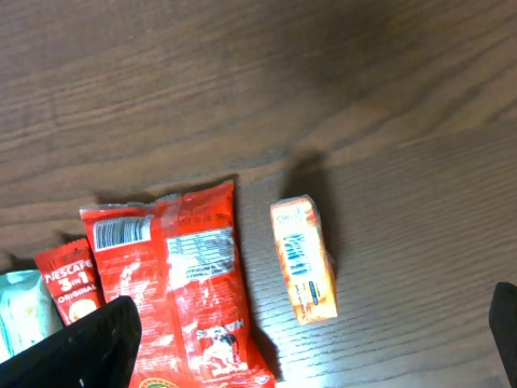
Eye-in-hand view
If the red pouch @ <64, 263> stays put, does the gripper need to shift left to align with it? Yep.
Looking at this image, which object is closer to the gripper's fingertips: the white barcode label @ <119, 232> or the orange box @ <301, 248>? orange box
